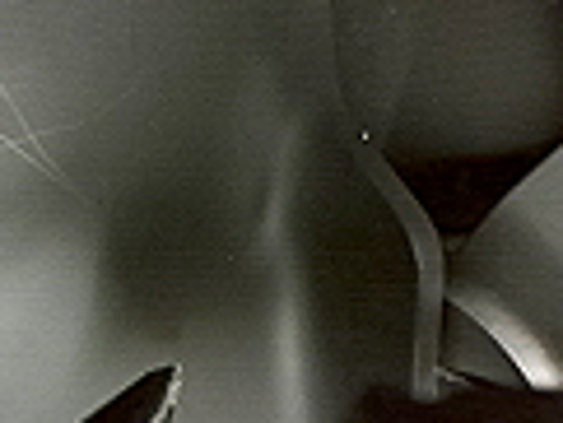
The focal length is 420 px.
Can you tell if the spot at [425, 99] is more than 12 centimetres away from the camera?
yes
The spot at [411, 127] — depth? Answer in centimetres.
21.7 centimetres
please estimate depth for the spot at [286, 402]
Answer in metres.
0.166 metres
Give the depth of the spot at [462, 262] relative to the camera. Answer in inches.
5.6 inches
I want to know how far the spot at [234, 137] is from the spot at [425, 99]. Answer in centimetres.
11.8 centimetres
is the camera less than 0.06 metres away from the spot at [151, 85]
no
